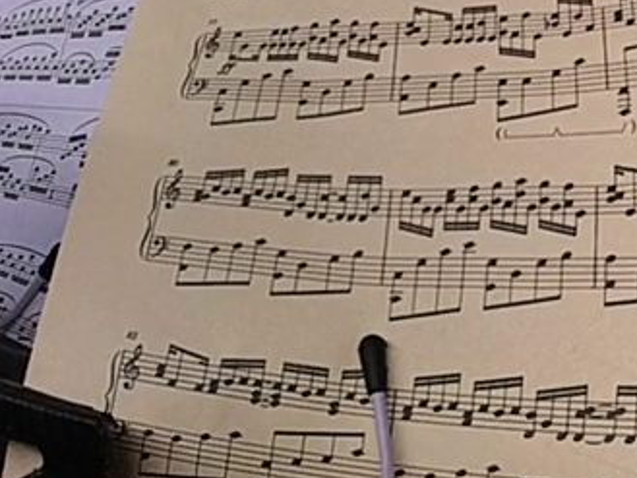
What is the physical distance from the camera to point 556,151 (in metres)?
0.148

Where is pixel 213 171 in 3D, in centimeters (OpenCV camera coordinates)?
(-2.9, -1.9, 18.1)

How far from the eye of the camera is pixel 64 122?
0.731 ft

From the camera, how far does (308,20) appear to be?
184 mm

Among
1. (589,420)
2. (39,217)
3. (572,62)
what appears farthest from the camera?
(39,217)

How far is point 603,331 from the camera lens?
5.19 inches

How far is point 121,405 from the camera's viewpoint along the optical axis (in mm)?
163

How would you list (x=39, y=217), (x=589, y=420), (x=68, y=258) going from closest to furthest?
(x=589, y=420) < (x=68, y=258) < (x=39, y=217)

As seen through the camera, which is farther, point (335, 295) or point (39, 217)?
point (39, 217)

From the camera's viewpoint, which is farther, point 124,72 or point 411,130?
point 124,72

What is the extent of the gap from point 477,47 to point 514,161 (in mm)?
34

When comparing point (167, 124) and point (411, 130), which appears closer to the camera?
point (411, 130)

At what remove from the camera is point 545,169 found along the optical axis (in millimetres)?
148

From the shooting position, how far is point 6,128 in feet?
0.780

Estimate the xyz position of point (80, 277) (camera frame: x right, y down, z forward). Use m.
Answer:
(-0.069, 0.011, 0.184)

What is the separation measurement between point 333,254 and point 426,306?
0.027m

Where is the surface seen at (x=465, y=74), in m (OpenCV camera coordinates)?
(0.038, -0.042, 0.163)

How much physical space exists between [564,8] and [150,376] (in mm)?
144

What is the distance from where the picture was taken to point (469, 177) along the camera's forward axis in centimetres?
15.5

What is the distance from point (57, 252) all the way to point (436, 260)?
0.126 meters

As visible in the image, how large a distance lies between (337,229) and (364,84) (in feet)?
0.133

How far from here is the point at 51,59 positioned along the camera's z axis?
0.233m

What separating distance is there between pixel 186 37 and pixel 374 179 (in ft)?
0.267
